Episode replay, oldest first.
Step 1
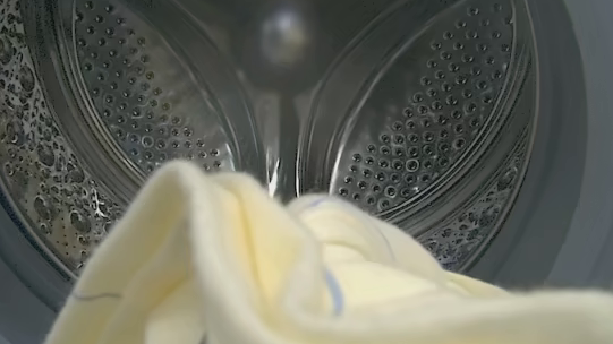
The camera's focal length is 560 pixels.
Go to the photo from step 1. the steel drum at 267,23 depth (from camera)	51.7 centimeters.
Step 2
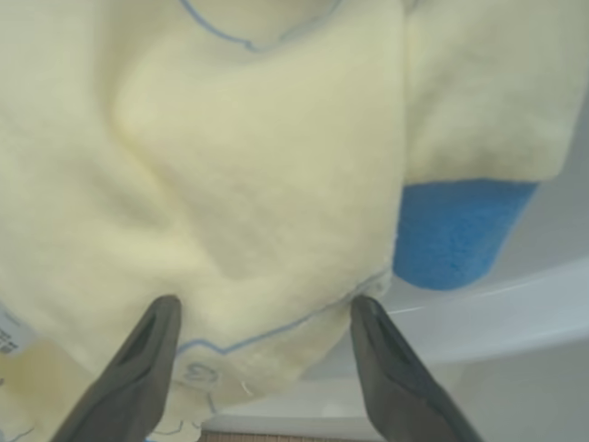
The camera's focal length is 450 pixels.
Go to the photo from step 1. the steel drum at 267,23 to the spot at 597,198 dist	37.7 centimeters.
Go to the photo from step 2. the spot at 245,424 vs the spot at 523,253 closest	The spot at 523,253.
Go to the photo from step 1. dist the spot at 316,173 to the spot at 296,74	11.0 centimeters.
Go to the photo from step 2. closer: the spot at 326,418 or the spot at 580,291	The spot at 580,291.
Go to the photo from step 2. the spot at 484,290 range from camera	14.3 centimeters.
